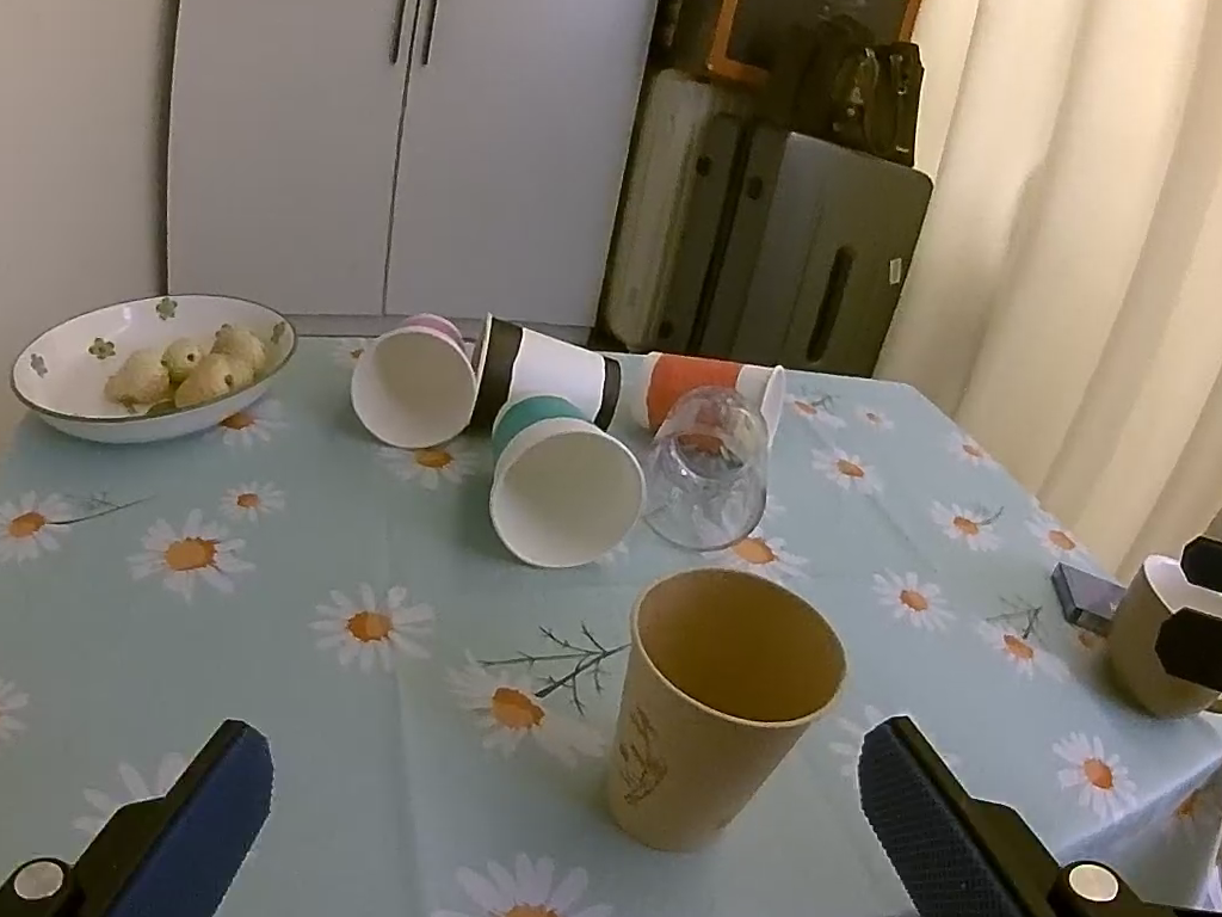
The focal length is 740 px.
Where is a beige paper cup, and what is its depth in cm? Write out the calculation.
Position in the image: (735, 664)
Endpoints: (609, 799), (787, 590)
Apparent size = √((787 − 609)² + (799 − 590)²) = 275 px
True size ≈ 9.6 cm
Distance from the camera = focal length × true size ÷ apparent size = 740 × 9.6 ÷ 275 = 25.8 cm
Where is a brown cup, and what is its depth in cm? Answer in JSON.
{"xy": [1160, 589], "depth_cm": 34.6}
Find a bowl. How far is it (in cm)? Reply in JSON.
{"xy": [60, 373], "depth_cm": 42.5}
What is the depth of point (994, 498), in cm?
54.5
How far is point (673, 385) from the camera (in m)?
0.479
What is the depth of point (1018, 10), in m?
0.871
